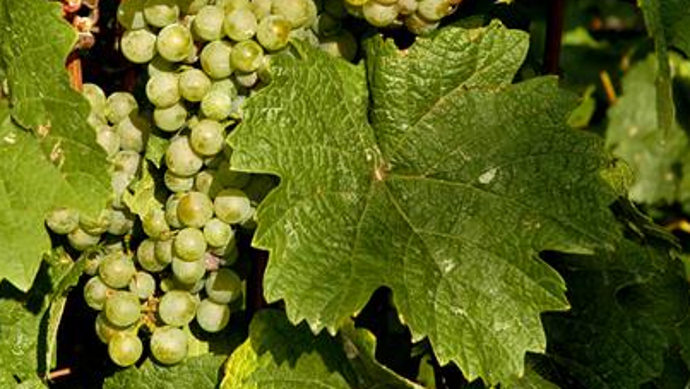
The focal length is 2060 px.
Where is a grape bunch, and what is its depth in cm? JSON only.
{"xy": [221, 65], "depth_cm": 69.6}
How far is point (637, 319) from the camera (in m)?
0.733
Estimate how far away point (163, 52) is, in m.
0.696
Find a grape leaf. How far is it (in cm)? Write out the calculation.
Location: (425, 192)
Endpoints: (240, 127), (596, 247)
Span in the image = √((596 − 240)² + (247 − 127)²) = 376 px
True span ≈ 12.5 cm
Distance = focal length × true span ÷ span in the image = 2060 × 12.5 ÷ 376 = 68.5 cm
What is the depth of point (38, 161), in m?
0.664
